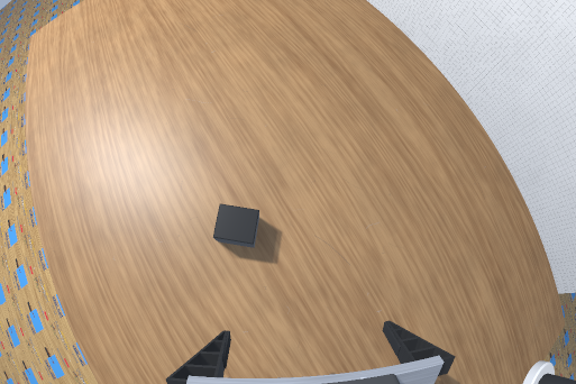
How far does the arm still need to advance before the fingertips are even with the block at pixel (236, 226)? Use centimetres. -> 10.8 cm
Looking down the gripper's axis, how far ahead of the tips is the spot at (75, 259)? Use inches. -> 4.4 in
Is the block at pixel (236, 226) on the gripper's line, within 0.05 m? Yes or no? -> no
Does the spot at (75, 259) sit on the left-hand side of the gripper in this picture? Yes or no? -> yes
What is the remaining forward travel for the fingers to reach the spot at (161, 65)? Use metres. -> 0.239 m
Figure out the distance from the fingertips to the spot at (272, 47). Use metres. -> 0.356 m
